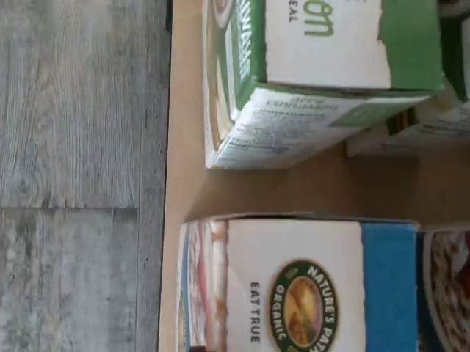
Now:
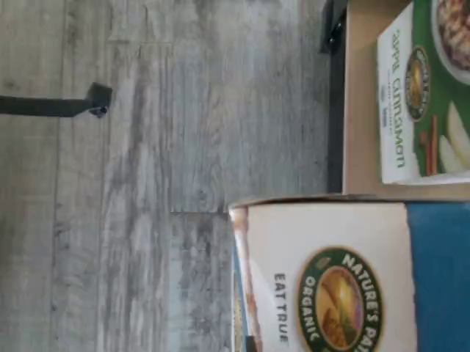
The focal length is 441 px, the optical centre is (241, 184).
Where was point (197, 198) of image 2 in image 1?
[17, 191]
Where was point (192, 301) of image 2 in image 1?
[7, 311]
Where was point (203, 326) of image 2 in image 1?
[19, 340]
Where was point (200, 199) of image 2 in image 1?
[22, 191]
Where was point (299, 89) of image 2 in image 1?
[143, 69]
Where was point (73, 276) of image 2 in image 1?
out of view
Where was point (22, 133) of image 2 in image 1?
out of view
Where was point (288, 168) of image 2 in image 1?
[128, 157]
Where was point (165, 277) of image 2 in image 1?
out of view
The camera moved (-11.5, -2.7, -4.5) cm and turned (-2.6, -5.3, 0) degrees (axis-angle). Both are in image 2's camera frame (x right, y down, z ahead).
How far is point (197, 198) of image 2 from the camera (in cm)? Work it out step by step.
Same point in image 1: (17, 191)
Lens distortion: small
Corrected for the turn = (17, 191) rotated by (2.6, 5.3, 0) degrees = (66, 171)
Shift in x = 66 - 197 = -131 px
Pixels from centre = 66 - 241 = -175 px
Depth = (focal length · move right - pixels from centre · move ahead) / shift = (441 · (-11.5) - (-175) · (-4.5)) / (-131) = (-5071.5 - 787.5) / (-131) = -5859 / (-131) = 44.7 cm
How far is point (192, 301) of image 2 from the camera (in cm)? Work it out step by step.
Same point in image 1: (7, 311)
Lens distortion: small
Corrected for the turn = (7, 311) rotated by (2.6, 5.3, 0) degrees = (59, 285)
Shift in x = 59 - 192 = -133 px
Pixels from centre = 59 - 241 = -182 px
Depth = (focal length · move right - pixels from centre · move ahead) / shift = (441 · (-11.5) - (-182) · (-4.5)) / (-133) = (-5071.5 - 819) / (-133) = -5890.5 / (-133) = 44.3 cm
